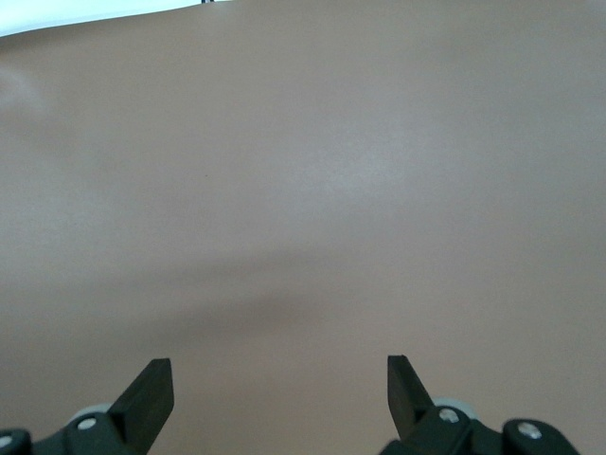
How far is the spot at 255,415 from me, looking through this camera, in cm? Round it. 66 centimetres
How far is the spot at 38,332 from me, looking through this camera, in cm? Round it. 65 centimetres
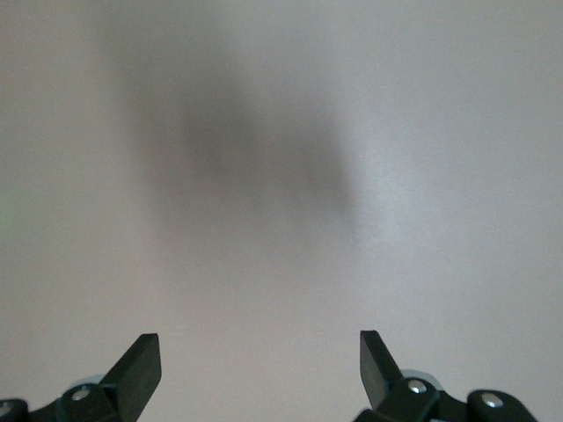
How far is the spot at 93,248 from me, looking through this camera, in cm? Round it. 44 centimetres
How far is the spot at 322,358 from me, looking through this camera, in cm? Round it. 41 centimetres
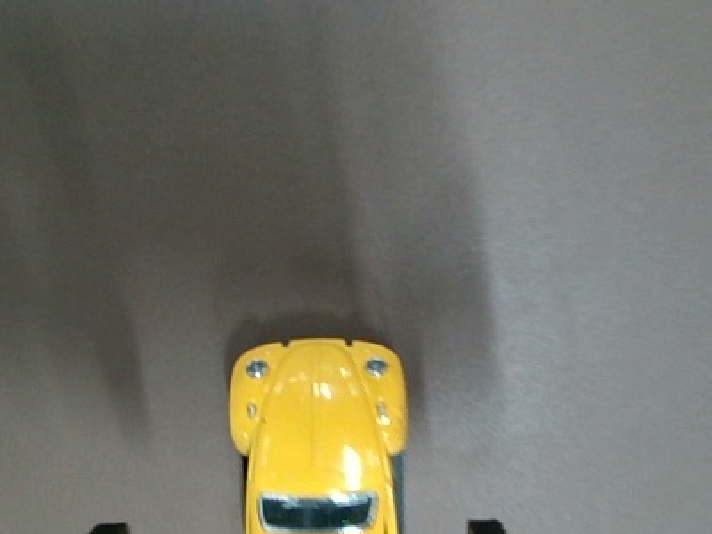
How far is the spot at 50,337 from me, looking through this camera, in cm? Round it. 20 centimetres
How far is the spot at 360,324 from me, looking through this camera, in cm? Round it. 20 centimetres
